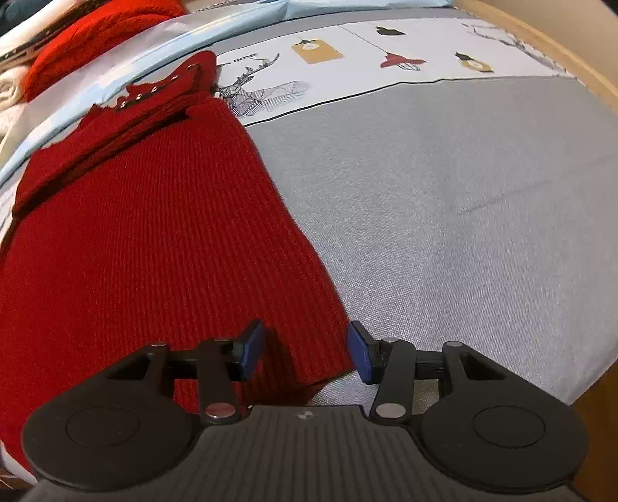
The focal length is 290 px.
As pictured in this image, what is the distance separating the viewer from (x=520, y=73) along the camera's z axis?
310 millimetres

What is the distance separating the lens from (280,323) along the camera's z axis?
171mm

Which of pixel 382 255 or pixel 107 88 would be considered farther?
pixel 107 88

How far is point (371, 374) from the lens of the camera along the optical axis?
90 mm

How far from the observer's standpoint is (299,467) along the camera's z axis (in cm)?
4.2

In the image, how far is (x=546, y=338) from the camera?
141mm

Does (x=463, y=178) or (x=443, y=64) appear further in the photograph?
(x=443, y=64)

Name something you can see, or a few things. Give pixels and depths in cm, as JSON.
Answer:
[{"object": "grey cloth", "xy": [443, 212], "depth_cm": 20.2}]

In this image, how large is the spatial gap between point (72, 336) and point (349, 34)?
23.91 inches

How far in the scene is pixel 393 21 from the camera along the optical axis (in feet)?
1.488

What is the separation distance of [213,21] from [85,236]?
720 millimetres

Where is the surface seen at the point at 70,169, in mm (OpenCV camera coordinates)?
(-356, -134, 313)

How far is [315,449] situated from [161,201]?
26.0 centimetres

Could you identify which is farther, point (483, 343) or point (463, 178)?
point (463, 178)

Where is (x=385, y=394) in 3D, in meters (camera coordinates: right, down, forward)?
(0.020, 0.034, 0.064)

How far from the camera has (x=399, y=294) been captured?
0.177 m

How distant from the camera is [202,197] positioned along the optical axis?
23.8cm

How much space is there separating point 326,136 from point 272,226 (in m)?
0.121
